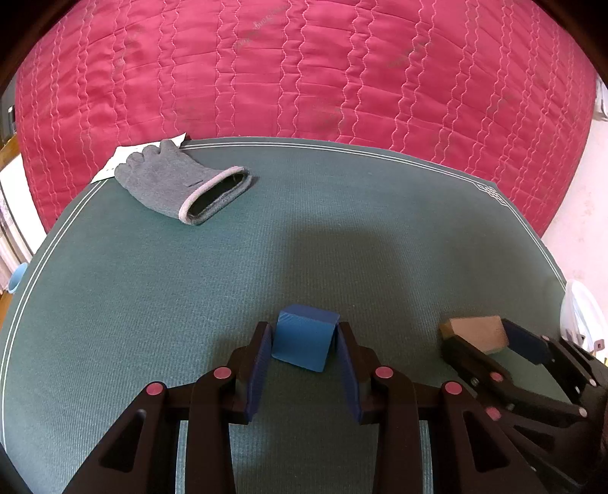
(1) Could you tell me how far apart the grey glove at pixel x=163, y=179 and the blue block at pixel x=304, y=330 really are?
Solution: 20.8 cm
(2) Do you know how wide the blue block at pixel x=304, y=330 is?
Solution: 2.9 cm
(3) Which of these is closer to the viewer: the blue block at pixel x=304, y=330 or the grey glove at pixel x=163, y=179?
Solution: the blue block
